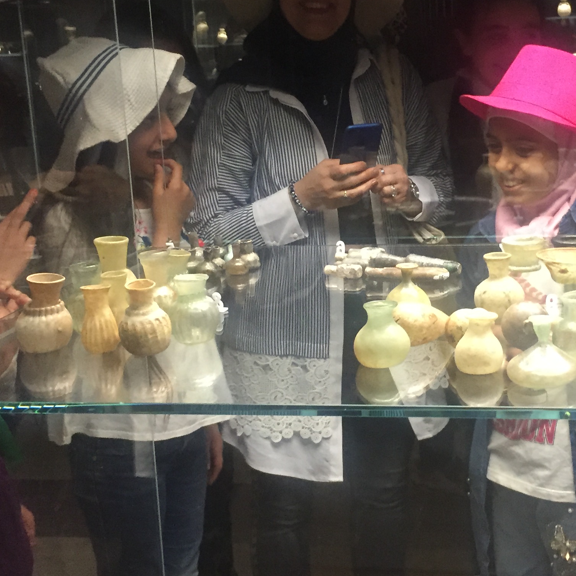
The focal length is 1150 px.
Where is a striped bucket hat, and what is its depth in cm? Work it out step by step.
Location: (107, 96)
Edge pixels: (41, 180), (182, 55)
Size in pixels = √((182 − 41)² + (180 − 55)²) = 188 px
Actual size ≈ 27.4 cm
Depth = focal length × actual size ÷ size in pixels = 1150 × 27.4 ÷ 188 = 167.6 cm
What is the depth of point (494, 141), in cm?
163.3
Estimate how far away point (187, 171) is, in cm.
171.3
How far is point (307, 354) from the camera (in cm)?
146.9
